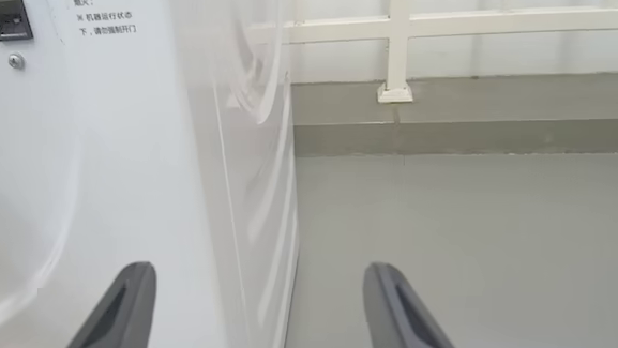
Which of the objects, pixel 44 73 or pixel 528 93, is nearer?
pixel 44 73

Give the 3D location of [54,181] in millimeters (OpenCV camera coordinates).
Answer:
(-162, 4, 319)

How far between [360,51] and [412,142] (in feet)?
0.904

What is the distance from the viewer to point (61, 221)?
1.067ft

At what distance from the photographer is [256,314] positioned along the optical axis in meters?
0.457

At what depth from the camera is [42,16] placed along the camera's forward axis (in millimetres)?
275

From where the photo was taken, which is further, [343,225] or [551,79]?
[551,79]

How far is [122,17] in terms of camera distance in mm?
255

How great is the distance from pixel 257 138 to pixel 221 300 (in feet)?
0.579

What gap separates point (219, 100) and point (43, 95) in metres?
0.104

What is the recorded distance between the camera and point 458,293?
763 mm

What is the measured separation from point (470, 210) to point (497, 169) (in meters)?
0.165

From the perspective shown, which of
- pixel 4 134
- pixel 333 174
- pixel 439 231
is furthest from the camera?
pixel 333 174

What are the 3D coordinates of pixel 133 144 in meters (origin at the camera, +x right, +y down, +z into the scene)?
(-0.097, -0.017, 0.286)

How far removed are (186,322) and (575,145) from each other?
0.987 m

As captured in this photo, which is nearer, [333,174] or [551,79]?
[333,174]

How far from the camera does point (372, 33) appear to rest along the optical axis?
3.884 feet

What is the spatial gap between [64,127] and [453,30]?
3.341 feet

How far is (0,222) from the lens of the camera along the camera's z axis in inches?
13.46

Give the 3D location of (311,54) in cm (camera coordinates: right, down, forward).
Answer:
(-0.1, -27.8, 128.4)

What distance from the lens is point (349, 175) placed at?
1.085 m

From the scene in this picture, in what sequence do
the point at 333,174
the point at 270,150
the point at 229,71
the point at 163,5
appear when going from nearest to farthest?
1. the point at 163,5
2. the point at 229,71
3. the point at 270,150
4. the point at 333,174

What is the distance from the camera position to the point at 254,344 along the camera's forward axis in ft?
1.456
